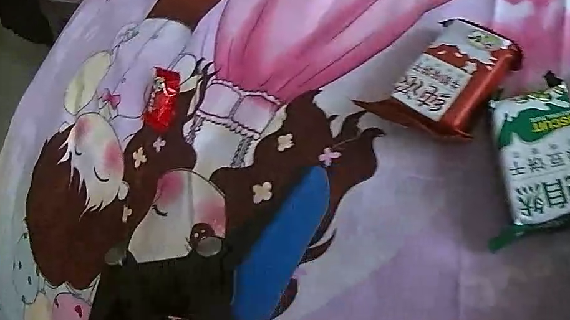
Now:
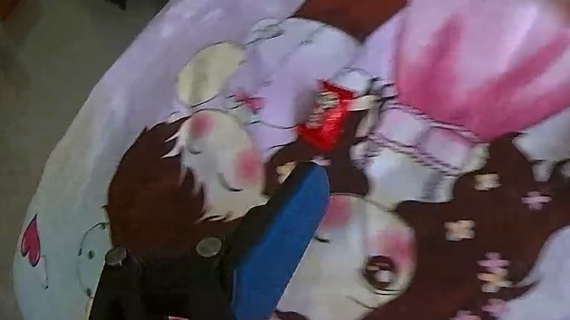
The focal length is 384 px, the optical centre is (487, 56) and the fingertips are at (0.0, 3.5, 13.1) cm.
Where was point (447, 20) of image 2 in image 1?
out of view
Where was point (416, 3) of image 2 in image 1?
out of view
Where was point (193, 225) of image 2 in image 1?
[80, 218]
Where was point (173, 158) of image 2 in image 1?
[65, 162]
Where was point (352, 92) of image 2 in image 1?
[177, 73]
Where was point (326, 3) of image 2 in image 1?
out of view
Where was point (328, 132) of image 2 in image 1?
[162, 114]
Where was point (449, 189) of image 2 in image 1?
[252, 153]
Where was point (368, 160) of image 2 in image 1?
[194, 135]
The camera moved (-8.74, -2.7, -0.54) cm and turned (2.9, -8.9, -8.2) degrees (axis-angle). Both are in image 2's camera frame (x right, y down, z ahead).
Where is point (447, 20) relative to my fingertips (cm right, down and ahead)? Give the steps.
Same point in image 1: out of view, so can't triangulate
Depth by eye ≈ 27.9 cm
Right of the camera = (x - centre x) × depth / focal length = (447 - 487) × 27.9 / 384 = -2.9 cm
Down from the camera = (y - centre y) × depth / focal length = (20 - 56) × 27.9 / 384 = -2.6 cm
Offset = (right, down, depth) - fingertips = (-2.9, -2.6, 27.9) - (0.0, 3.5, 13.1) = (-2.9, -6.1, 14.8) cm
Would the fingertips close on that exact spot? no
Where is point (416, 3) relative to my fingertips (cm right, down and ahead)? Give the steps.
Same point in image 1: out of view, so can't triangulate
Depth by eye ≈ 28.8 cm
Right of the camera ≈ -5.5 cm
Down from the camera ≈ -4.1 cm
Offset = (right, down, depth) - fingertips = (-5.5, -4.1, 28.8) - (0.0, 3.5, 13.1) = (-5.5, -7.6, 15.7) cm
Would the fingertips close on that exact spot? no
